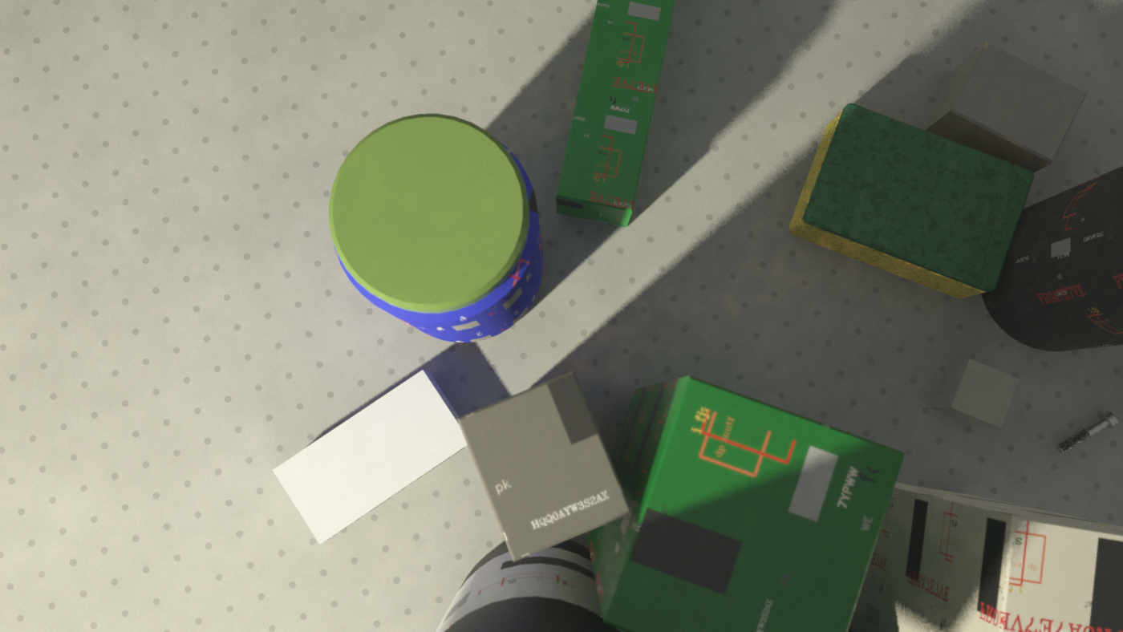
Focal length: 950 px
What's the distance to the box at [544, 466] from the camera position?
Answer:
~28.1cm
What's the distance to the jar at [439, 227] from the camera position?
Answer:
~35.1cm
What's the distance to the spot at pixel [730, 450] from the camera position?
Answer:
~27.5cm
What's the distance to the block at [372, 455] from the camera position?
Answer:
~45.6cm
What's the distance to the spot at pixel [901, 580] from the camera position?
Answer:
~36.0cm
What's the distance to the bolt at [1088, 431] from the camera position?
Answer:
~47.4cm
